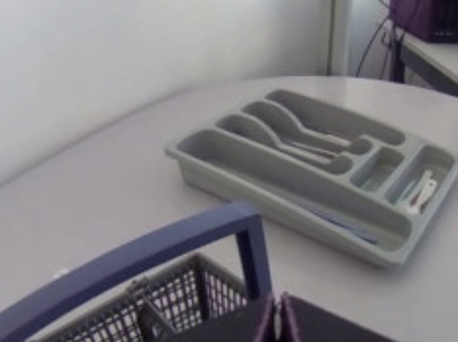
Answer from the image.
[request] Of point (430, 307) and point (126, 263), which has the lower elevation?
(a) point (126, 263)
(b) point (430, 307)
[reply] b
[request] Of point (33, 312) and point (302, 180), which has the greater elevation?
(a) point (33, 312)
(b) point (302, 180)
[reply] a
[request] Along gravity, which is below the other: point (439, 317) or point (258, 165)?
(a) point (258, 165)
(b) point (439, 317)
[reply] b
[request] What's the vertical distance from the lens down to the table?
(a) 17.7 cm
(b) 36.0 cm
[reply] b
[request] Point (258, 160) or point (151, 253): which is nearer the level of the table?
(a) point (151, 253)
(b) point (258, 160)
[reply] b
